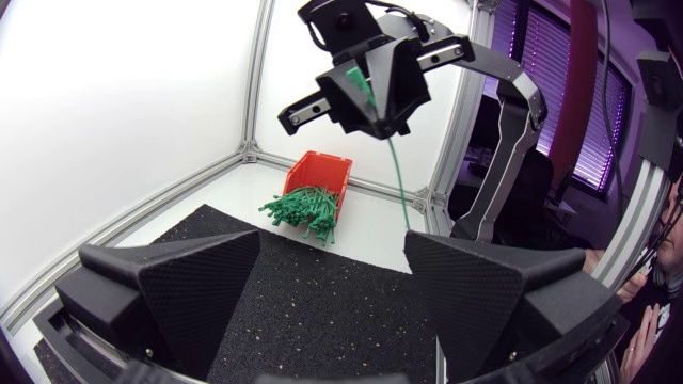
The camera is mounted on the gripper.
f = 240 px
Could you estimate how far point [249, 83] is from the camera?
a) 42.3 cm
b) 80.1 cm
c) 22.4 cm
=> b
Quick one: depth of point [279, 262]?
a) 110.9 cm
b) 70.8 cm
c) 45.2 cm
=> c
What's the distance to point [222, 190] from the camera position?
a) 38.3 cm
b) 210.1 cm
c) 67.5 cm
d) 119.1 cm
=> c
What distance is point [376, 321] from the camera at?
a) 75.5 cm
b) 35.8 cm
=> b
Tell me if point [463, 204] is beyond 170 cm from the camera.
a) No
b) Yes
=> a
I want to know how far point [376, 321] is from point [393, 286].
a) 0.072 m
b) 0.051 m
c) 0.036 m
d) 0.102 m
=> d
